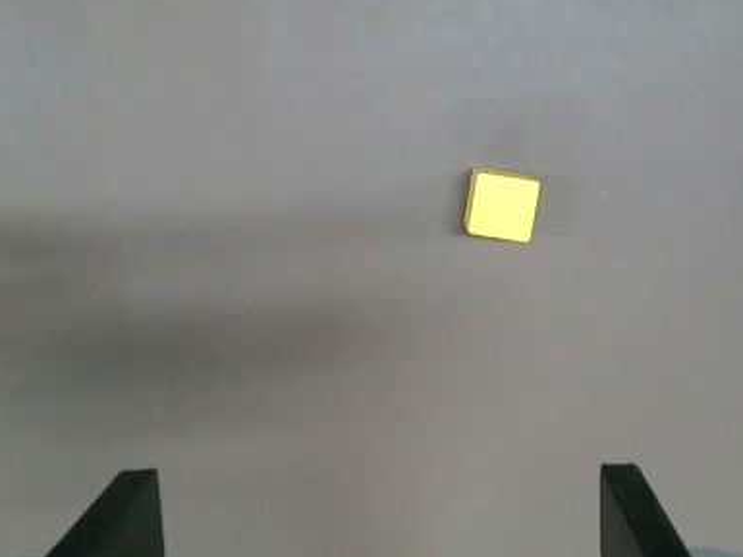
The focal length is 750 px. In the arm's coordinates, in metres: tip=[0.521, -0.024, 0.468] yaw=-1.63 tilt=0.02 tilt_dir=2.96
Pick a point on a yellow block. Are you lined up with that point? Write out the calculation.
Yellow block: pixel (500, 203)
Going straight down, the gripper lands at: (414, 206)
Gap right in the picture ≈ 0.069 m
Gap up in the picture ≈ 0.008 m
Picture right, in the arm's axes = (cos(yaw), sin(yaw)) = (cos(-1.63), sin(-1.63)) = (-0.059, -0.998)
Picture up, in the arm's axes = (-sin(yaw), cos(yaw)) = (0.998, -0.059)
Move = gap right × picture right + gap up × picture up = 0.069 × (-0.059, -0.998) + 0.008 × (0.998, -0.059) = (0.004, -0.069) m
New position = tip + move = (0.521, -0.024) + (0.004, -0.069) = (0.525, -0.093) m
Distance to move = √(0.004² + (-0.069)²) = 0.069 m
Lined up (within 0.02 m)? 0.069 ≥ 0.02, so no
